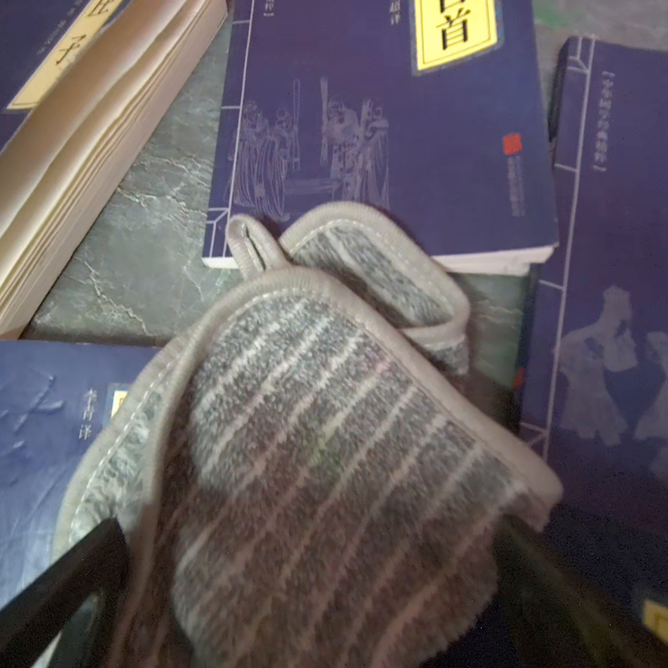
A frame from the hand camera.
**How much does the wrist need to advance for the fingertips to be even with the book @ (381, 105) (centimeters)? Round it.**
12 centimeters.

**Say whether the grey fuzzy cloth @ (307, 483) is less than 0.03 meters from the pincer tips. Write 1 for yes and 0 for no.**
1

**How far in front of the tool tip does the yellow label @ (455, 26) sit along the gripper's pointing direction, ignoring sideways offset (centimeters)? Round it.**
Something like 13 centimeters.

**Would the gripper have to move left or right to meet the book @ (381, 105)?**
Should be right.

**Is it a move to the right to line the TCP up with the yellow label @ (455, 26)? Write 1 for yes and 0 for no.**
1

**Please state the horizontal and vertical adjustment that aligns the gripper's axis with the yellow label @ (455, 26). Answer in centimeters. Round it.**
The gripper should go 6 centimeters to the right and 12 centimeters up.

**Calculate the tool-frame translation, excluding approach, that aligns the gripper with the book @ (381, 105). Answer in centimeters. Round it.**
To line the gripper up with the book @ (381, 105) in its own frame, it should move 3 centimeters to the right and 10 centimeters up.

